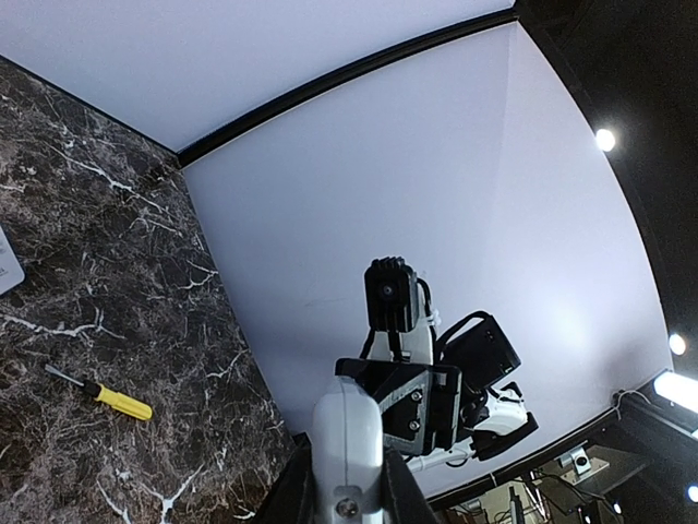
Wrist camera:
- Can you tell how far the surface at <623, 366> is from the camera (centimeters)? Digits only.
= 69.4
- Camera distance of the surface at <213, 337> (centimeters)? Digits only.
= 62.6
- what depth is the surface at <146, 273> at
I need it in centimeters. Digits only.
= 51.1
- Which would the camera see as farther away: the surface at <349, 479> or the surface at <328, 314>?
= surface at <328, 314>
